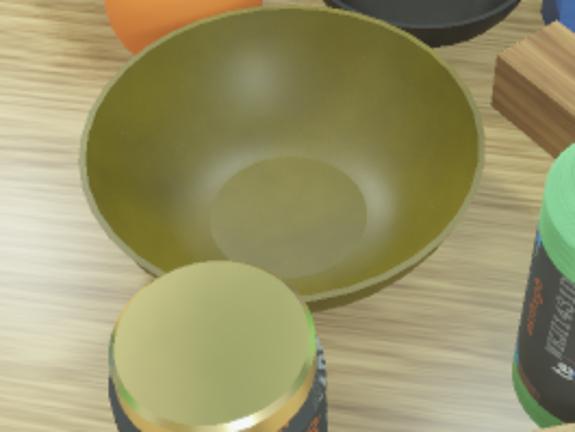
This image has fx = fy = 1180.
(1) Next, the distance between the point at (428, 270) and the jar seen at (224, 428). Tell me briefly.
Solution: approx 212 mm
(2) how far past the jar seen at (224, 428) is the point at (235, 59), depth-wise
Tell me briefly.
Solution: Roughly 233 mm farther from the camera.
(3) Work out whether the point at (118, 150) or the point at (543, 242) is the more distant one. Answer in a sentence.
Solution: It would be the point at (118, 150).
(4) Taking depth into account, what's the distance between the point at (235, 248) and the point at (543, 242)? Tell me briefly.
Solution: Just about 175 mm.
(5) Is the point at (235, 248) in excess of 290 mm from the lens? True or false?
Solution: True.
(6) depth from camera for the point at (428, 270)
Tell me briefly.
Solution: Depth: 544 mm.
